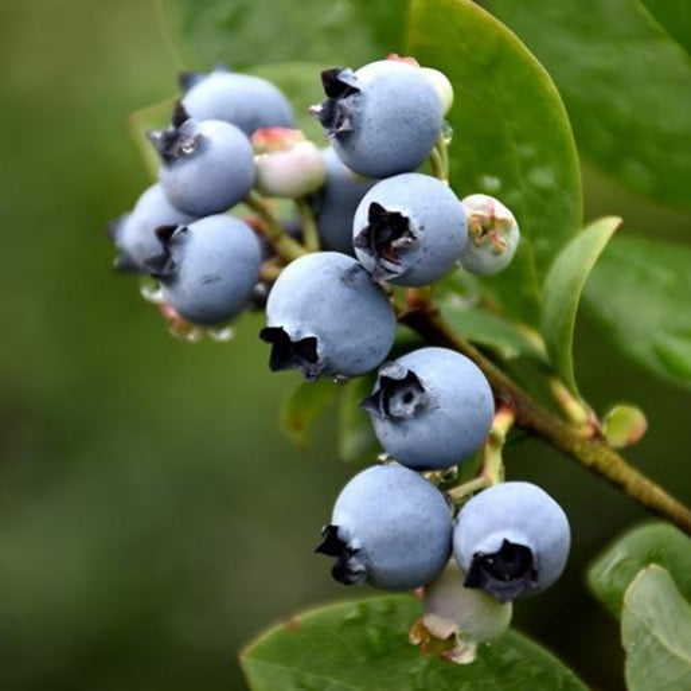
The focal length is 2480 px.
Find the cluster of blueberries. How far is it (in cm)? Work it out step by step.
Position in the image: (352, 311)
Edges: (235, 73), (506, 625)
Size in the image = √((506 - 235)² + (625 - 73)²) = 615 px
Actual size ≈ 6.9 cm
Distance from the camera = focal length · actual size / size in the image = 2480 · 6.9 / 615 = 27.8 cm
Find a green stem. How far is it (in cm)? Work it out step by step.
Position in the image: (488, 457)
Edges: (456, 502), (511, 410)
Size in the image = √((511 - 456)² + (502 - 410)²) = 107 px
Actual size ≈ 1.2 cm
Distance from the camera = focal length · actual size / size in the image = 2480 · 1.2 / 107 = 27.8 cm
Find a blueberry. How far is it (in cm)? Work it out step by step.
Position in the image: (389, 530)
Edges: (328, 555), (446, 504)
Size in the image = √((446 - 328)² + (555 - 504)²) = 129 px
Actual size ≈ 1.4 cm
Distance from the camera = focal length · actual size / size in the image = 2480 · 1.4 / 129 = 26.9 cm
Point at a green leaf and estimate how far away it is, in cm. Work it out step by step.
Position in the image: (570, 293)
Edges: (554, 367), (596, 221)
Size in the image = √((596 - 554)² + (367 - 221)²) = 152 px
Actual size ≈ 1.8 cm
Distance from the camera = focal length · actual size / size in the image = 2480 · 1.8 / 152 = 29.4 cm
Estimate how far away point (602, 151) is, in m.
0.35
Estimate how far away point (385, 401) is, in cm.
27.5
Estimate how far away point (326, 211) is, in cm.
30.8
